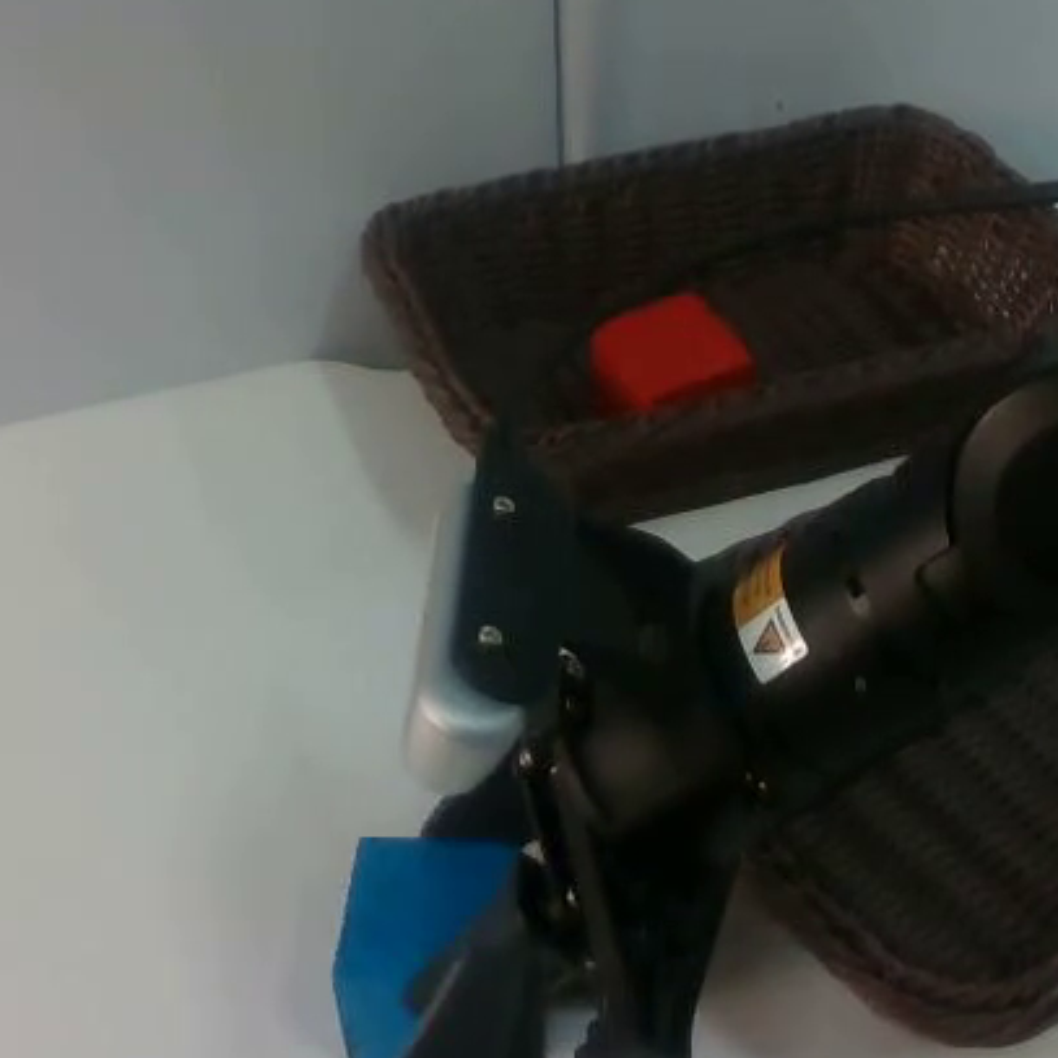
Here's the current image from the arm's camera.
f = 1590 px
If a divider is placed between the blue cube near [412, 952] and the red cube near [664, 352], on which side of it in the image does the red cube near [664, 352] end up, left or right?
Right.
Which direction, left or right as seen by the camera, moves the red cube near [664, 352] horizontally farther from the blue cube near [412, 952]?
Right.
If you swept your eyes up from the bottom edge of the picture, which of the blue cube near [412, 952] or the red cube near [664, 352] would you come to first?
The blue cube.
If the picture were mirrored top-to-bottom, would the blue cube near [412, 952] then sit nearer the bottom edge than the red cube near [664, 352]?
No.
